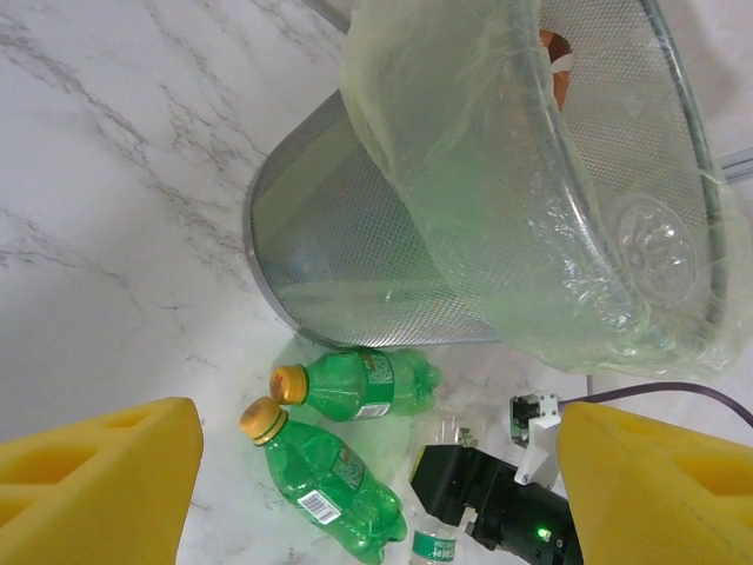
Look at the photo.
the yellow cap seen at (262, 420) grasp width: 1 inch
viewer distance to the barcode seen at (314, 503): 13 inches
distance camera to the yellow cap seen at (262, 420): 13 inches
